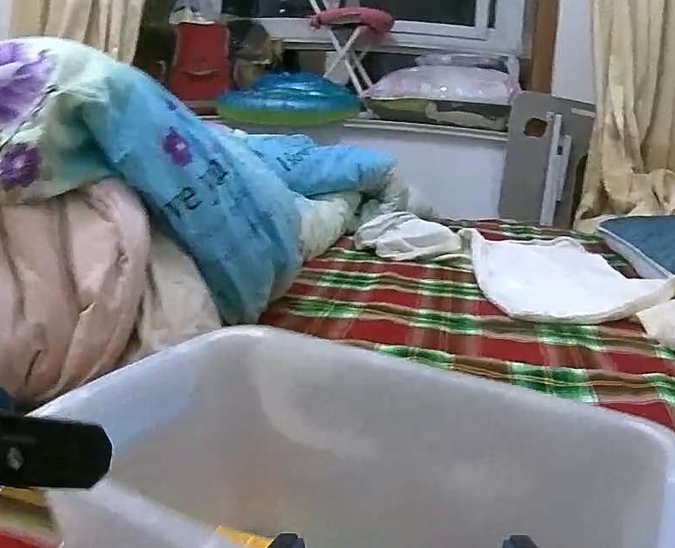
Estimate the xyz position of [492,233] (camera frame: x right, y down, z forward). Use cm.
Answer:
(34.3, -9.6, 140.4)

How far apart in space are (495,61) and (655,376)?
6.397ft

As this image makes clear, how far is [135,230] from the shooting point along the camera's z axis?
554 mm

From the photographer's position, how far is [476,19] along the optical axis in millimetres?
2567

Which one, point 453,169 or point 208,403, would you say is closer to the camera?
point 208,403

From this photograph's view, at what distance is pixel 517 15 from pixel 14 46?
7.921 feet

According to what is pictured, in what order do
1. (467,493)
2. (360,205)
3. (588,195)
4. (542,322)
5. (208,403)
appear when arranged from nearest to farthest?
(467,493), (208,403), (542,322), (360,205), (588,195)

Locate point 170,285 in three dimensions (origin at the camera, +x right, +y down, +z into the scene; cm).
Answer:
(-15.5, 0.7, 58.1)

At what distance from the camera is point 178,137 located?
1.969 feet

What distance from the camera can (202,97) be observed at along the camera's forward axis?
90.07 inches

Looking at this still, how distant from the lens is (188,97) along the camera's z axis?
2282 mm

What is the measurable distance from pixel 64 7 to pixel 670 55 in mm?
2015

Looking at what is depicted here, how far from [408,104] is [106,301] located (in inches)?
71.94

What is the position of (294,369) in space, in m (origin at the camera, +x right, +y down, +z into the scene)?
(-0.025, 0.055, 0.369)

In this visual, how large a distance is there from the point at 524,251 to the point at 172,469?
2.978 feet

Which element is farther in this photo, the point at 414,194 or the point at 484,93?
the point at 484,93

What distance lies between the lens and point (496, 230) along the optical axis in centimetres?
144.0

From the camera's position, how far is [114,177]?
1.853 feet

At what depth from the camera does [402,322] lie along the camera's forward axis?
817mm

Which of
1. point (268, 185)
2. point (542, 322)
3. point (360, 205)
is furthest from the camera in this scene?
point (360, 205)

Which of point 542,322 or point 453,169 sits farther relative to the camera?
point 453,169

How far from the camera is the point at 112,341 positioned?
0.535 metres

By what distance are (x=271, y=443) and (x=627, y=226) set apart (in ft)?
3.660
